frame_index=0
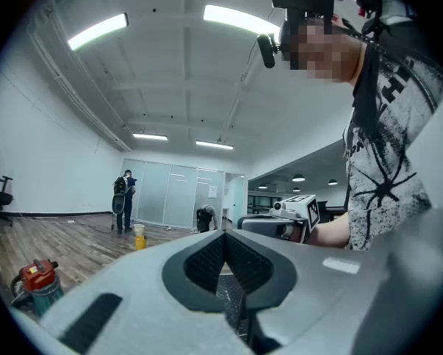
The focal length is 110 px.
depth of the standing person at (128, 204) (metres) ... 2.56
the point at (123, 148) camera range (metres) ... 3.63
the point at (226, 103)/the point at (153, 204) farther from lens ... point at (153, 204)
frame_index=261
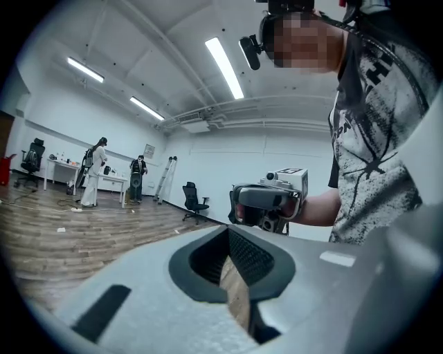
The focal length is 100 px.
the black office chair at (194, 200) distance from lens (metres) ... 2.92
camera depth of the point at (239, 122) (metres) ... 2.47
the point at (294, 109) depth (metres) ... 2.36
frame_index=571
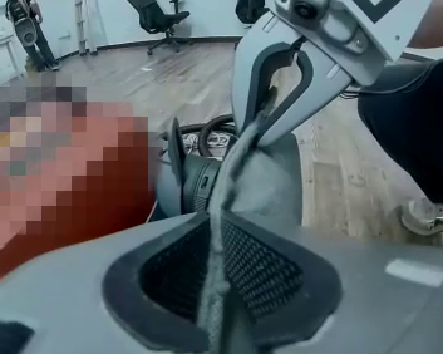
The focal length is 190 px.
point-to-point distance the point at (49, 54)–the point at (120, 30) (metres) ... 1.34
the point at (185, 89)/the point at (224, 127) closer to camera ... point at (224, 127)
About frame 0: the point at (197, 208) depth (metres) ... 4.20
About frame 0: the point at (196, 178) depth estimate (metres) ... 4.43
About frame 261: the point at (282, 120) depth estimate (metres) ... 2.04
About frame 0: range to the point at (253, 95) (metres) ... 2.48
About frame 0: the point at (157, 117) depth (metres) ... 3.42
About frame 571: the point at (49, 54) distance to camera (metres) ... 1.97
